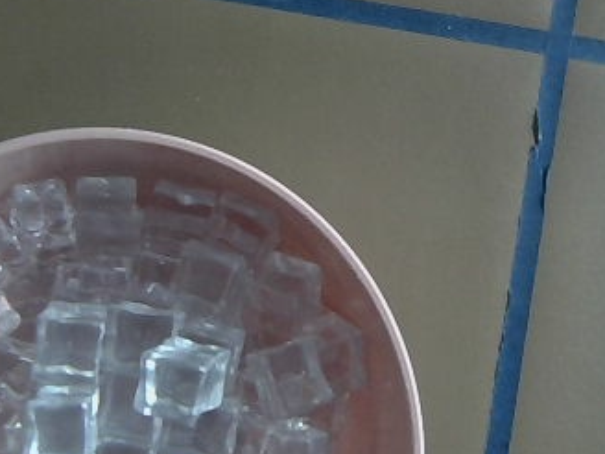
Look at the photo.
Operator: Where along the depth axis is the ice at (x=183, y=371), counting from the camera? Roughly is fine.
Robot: 31 centimeters
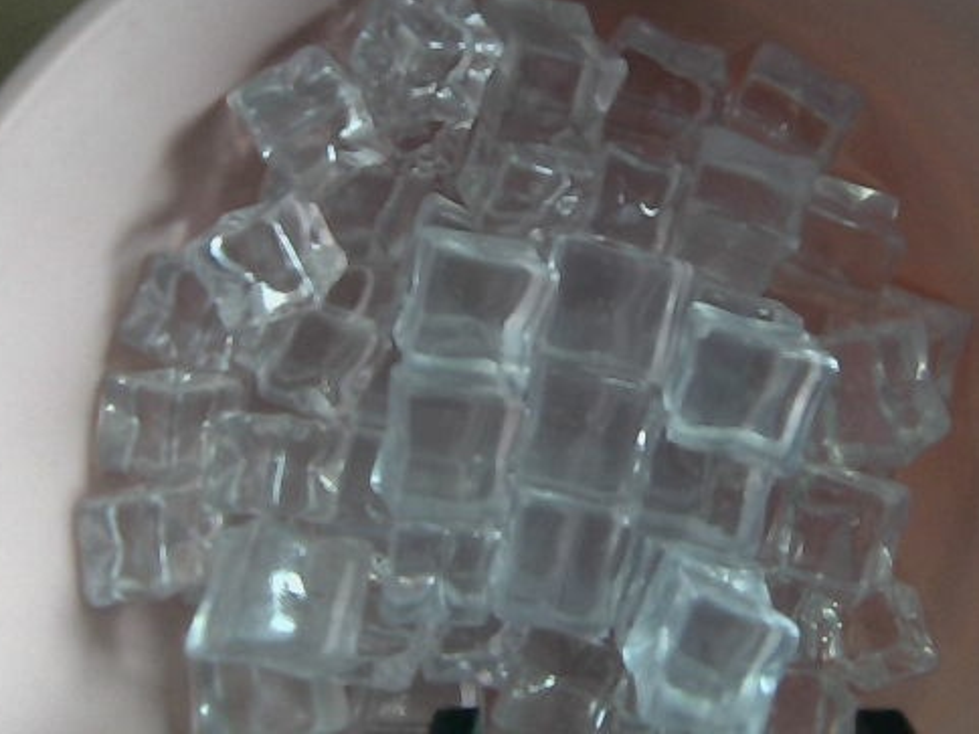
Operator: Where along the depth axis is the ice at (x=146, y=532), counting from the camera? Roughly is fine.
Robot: 17 centimeters
